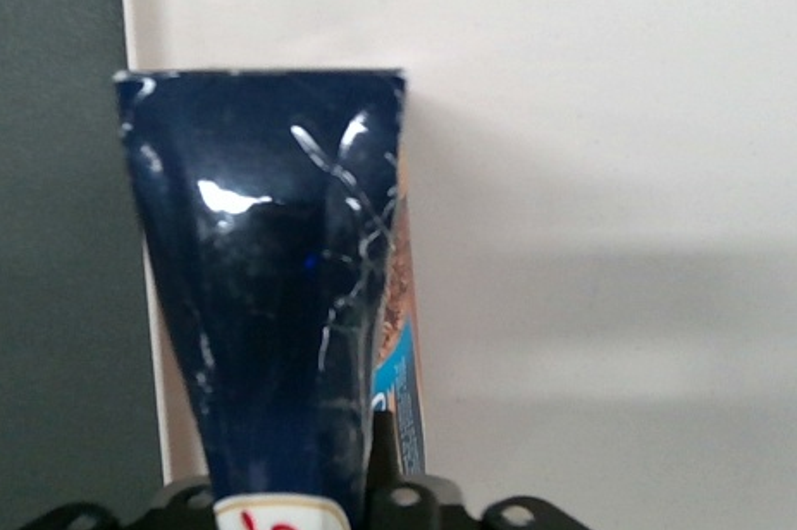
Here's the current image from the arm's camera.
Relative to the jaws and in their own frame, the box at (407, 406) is 2.4cm to the right, 0.3cm up and 0.9cm forward.
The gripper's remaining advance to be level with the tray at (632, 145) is 6.0cm.
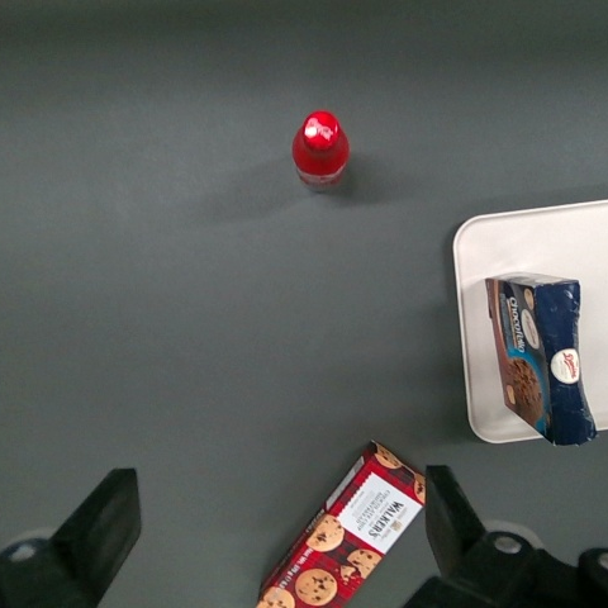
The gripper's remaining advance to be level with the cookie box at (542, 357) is 20.5cm.
